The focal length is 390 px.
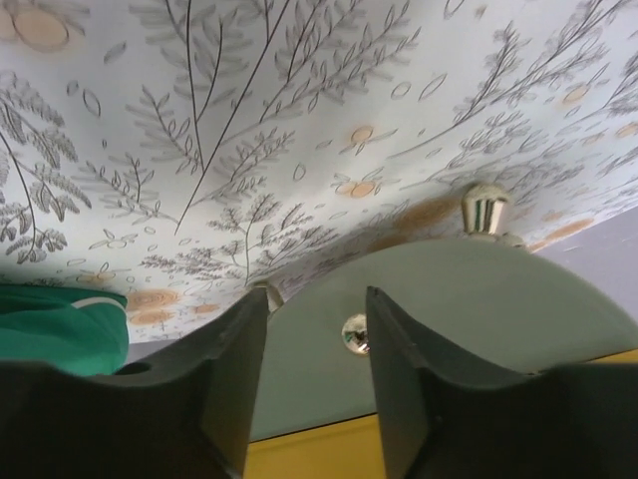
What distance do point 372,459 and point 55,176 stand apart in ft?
0.522

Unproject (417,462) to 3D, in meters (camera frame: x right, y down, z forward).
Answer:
(0.017, 0.039, 0.069)

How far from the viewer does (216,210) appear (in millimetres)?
168

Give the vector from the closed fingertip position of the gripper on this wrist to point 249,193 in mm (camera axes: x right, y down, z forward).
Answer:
(-27, -40, 13)

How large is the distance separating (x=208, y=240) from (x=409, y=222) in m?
0.118

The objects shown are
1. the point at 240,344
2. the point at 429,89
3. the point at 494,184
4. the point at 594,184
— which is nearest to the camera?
the point at 240,344

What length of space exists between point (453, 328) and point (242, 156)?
116 millimetres

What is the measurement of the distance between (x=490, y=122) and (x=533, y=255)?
65 mm

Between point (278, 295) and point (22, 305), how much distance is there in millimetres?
152

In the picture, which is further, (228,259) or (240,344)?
(228,259)

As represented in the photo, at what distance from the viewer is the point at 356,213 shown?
20.6 centimetres

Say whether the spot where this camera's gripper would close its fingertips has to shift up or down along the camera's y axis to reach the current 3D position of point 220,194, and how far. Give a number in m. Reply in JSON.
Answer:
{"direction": "up", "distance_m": 0.039}

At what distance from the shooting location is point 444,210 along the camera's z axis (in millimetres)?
232

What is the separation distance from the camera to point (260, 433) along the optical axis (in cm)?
18.1

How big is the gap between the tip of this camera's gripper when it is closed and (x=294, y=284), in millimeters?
147

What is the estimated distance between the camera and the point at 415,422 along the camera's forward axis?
0.209ft

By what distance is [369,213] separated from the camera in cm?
21.0

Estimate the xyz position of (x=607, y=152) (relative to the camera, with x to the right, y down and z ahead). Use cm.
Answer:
(16.0, -5.1, 21.5)

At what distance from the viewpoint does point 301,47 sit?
10.2 cm

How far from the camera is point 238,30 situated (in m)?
0.093

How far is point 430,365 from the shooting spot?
0.073m

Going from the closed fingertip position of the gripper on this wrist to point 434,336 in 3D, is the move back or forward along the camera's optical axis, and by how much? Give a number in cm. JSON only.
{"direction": "back", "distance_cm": 5.6}

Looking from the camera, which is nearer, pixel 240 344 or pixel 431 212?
pixel 240 344

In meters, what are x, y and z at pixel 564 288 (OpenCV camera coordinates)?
(0.105, 0.019, 0.165)

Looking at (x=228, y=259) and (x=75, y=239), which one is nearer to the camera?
(x=75, y=239)

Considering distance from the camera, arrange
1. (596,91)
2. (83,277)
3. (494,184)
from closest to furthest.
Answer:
(596,91), (83,277), (494,184)

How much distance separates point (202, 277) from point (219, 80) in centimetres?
15.2
